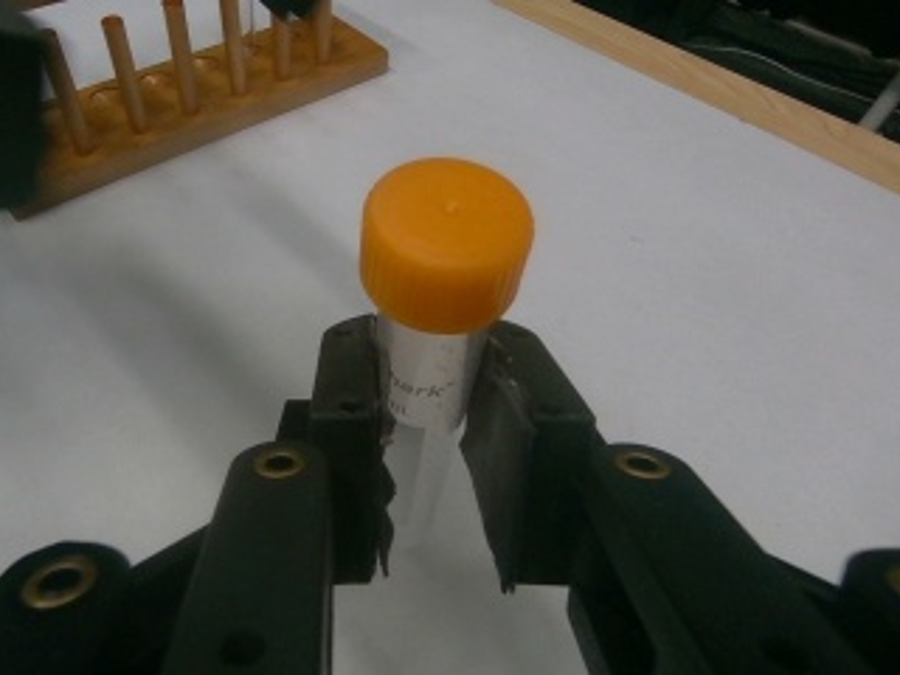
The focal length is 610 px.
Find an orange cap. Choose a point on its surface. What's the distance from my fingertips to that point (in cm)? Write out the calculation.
Where the fingertips would meet: pixel (412, 372), depth: about 11.2 cm
Orange cap: pixel (445, 220), depth: about 6.1 cm
Forward = object depth - fingertip depth = 6.1 - 11.2 = -5.1 cm
Right of the fingertips: about -0.1 cm
Down from the fingertips: about -1.8 cm
Distance = sqrt(forward^2 + right^2 + down^2) = sqrt((-5.1)^2 + (-0.1)^2 + (-1.8)^2) = 5.4 cm
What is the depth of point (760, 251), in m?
0.305
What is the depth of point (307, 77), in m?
0.362
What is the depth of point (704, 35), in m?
1.725
